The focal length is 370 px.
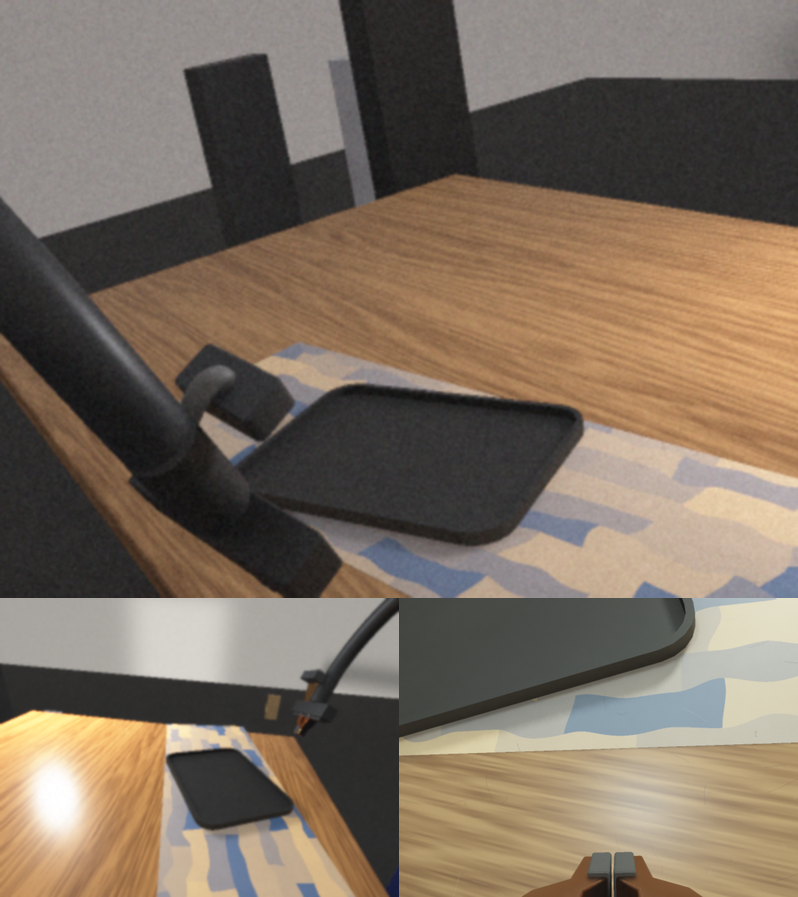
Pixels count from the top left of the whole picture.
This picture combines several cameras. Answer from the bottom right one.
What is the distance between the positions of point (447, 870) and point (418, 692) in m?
0.14

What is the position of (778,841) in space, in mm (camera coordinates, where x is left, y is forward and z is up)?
(-92, 185, -48)

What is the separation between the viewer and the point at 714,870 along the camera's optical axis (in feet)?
0.61

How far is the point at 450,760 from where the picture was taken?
0.26 meters

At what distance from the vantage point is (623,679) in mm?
254

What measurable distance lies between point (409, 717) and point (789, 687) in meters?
0.25

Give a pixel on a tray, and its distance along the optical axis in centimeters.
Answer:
[499,653], 29.0 centimeters

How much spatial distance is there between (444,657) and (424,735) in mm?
68

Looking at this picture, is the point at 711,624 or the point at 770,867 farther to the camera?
the point at 711,624

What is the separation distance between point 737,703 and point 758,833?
3.14 inches

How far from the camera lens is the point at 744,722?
0.714ft

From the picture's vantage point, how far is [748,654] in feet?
0.78

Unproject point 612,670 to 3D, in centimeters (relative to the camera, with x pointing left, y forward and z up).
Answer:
(-0.9, 25.2, 5.2)

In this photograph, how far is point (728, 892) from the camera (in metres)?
0.18

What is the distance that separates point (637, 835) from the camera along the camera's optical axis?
0.674 ft

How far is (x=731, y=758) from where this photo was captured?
8.29 inches
